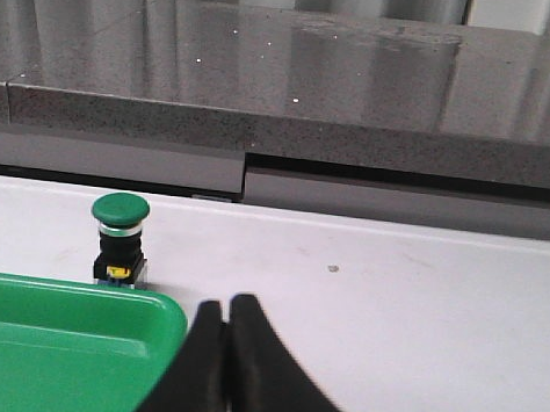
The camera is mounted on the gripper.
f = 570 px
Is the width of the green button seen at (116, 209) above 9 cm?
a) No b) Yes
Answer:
a) No
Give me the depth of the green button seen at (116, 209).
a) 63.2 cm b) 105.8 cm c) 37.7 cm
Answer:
c) 37.7 cm
